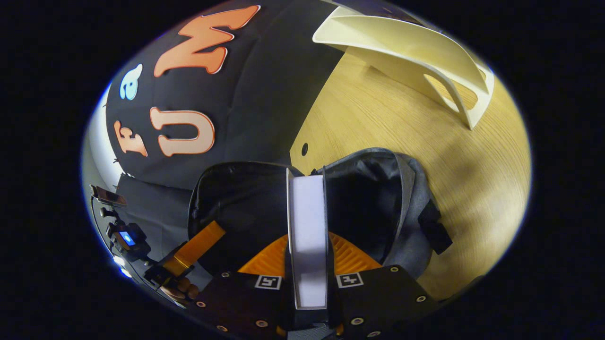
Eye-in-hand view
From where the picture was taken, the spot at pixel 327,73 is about 46 cm away.
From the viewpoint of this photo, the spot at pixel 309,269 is 10 cm away.
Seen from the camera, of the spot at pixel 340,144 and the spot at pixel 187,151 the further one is the spot at pixel 187,151.
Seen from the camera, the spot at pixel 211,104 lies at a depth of 43 cm.
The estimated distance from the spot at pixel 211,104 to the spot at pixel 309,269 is 61 cm.
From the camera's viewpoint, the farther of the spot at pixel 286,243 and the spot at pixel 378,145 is the spot at pixel 378,145.
